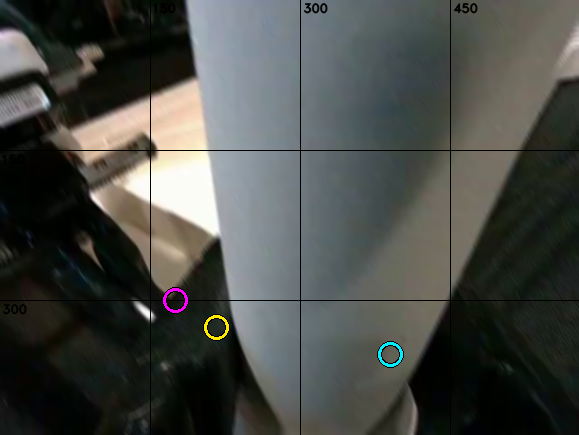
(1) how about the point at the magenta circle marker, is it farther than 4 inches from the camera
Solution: No
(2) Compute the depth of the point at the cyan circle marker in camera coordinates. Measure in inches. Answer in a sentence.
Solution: As far as I can tell, the point at the cyan circle marker is 2.6 inches from the camera.
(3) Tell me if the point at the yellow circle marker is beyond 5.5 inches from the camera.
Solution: No
